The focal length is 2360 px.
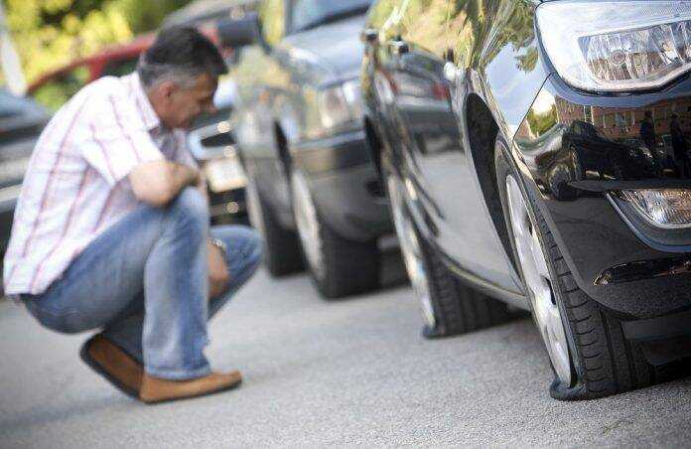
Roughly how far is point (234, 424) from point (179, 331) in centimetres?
91

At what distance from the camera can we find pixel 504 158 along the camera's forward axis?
5568 mm

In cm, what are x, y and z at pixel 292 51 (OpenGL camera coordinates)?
(-25, 83, -1128)

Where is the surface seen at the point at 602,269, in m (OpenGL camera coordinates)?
(0.55, -0.10, -5.06)

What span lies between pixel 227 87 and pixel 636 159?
12.1 metres

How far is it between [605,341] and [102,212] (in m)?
2.93

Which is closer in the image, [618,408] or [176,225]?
[618,408]

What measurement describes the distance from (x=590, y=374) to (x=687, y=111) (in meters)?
1.16

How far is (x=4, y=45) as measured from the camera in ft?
121

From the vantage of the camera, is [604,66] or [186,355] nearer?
[604,66]

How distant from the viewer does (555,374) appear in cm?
613

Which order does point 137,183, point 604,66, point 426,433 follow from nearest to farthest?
point 604,66 → point 426,433 → point 137,183

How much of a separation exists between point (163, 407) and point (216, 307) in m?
0.63

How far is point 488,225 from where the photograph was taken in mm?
6363

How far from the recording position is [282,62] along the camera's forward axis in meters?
11.5

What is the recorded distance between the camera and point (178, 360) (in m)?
8.08

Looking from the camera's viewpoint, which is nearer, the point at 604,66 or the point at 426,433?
the point at 604,66

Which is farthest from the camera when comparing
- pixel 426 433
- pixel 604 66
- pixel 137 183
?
pixel 137 183

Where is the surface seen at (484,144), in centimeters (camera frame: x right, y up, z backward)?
(35, 20, -596)

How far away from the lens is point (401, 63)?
280 inches

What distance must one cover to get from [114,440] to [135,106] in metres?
1.26

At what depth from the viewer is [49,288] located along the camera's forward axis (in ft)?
26.3

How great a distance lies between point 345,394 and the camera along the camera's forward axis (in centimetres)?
739
